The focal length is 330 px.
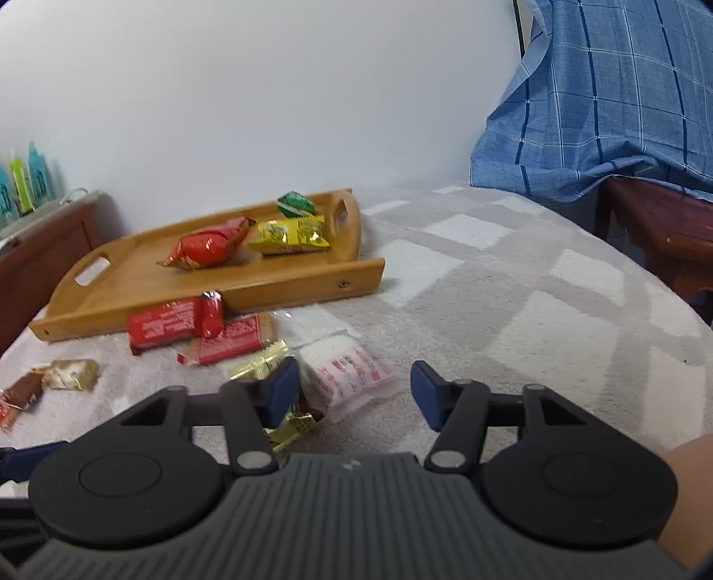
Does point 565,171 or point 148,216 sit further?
point 148,216

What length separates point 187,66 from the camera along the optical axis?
0.531 meters

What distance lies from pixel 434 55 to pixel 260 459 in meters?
0.749

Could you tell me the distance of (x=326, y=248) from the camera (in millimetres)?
311

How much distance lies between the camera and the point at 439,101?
0.616 metres

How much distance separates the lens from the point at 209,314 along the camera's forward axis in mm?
223

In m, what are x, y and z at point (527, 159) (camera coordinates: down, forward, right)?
(-0.254, 0.580, 0.359)

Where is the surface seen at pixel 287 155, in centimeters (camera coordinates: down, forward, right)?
(-26.8, 65.3, -13.7)

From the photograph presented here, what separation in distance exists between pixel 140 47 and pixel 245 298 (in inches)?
27.88

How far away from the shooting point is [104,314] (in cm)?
23.1

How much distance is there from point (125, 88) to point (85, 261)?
484 mm

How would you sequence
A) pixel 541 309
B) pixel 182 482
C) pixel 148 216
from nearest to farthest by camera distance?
pixel 182 482 < pixel 541 309 < pixel 148 216

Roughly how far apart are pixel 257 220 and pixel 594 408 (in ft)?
1.411

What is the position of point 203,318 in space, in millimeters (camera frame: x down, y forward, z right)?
(25, 221, -107)

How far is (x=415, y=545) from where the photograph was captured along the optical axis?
0.036 m

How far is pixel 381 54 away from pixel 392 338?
615 mm

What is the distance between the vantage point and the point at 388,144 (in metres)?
0.659

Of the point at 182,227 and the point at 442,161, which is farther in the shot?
the point at 442,161

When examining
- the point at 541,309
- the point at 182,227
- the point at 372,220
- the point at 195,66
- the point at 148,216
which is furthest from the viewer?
the point at 148,216

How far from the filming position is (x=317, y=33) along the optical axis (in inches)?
20.87

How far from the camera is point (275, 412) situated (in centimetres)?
9.4

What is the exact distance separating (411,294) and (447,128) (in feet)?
1.803
